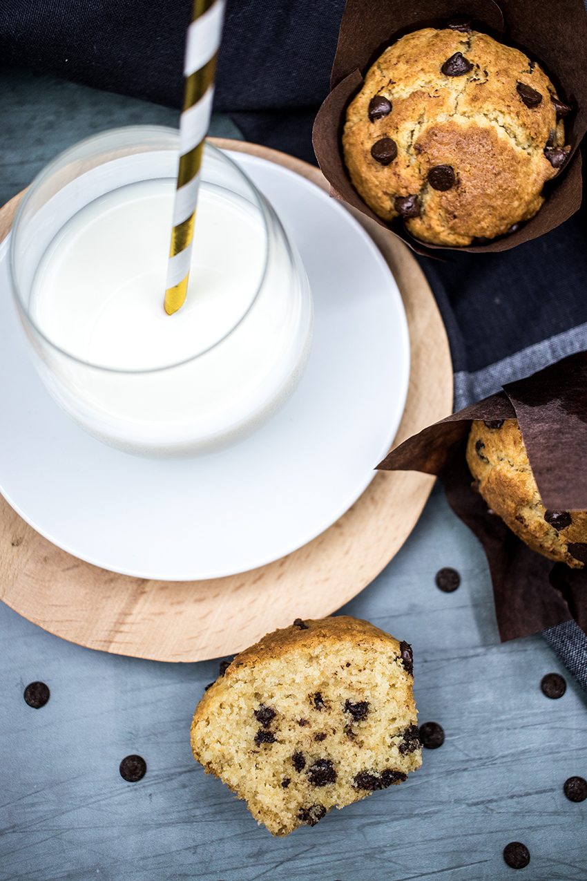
the golden brown muffin crust at (455, 135) width across (cm) ... 6.7
width of the glass of milk at (123, 298) (cm) ... 9.5
the glass rim grip opening (cm) ... 7.5
the chocolate chip muffin at (311, 721) width (cm) ... 7.1
